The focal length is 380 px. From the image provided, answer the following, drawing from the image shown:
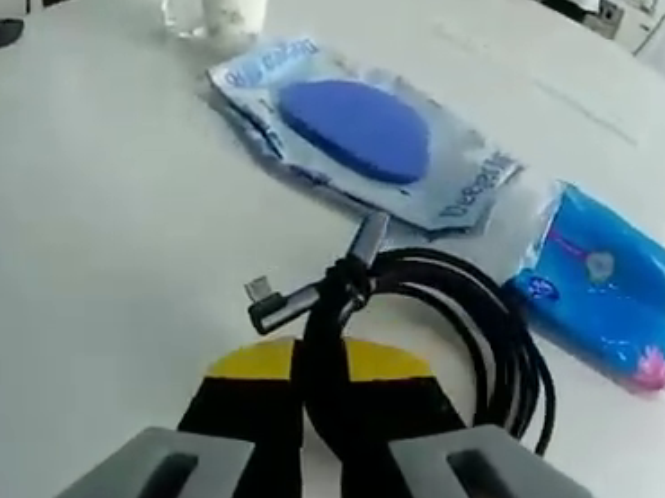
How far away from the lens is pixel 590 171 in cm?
26.2

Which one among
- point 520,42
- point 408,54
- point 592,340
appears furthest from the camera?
point 520,42

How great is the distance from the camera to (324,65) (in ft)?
0.90

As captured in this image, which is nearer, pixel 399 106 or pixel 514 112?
pixel 399 106

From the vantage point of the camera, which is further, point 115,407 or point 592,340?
point 592,340

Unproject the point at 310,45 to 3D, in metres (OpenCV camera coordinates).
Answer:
(-0.018, -0.166, 0.281)

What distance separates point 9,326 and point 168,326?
0.270 ft

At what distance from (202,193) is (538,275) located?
182 millimetres

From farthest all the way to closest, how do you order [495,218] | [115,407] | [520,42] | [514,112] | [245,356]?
[520,42], [514,112], [495,218], [115,407], [245,356]

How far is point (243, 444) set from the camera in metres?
0.06

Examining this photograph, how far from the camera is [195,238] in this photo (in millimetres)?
178

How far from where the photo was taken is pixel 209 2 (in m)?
0.25

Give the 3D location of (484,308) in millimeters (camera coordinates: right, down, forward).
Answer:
(65, 28, 156)

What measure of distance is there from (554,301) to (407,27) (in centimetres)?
37.4

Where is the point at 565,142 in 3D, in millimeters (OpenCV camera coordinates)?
(209, -85, 284)

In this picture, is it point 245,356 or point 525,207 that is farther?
point 525,207

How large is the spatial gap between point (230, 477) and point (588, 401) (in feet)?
0.56

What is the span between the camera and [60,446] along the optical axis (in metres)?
0.11

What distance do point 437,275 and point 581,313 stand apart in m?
0.09

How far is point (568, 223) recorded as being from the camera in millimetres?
169

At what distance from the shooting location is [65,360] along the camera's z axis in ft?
0.42

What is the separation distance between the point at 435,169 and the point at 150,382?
18.9 cm

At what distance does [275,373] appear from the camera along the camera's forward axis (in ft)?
0.30
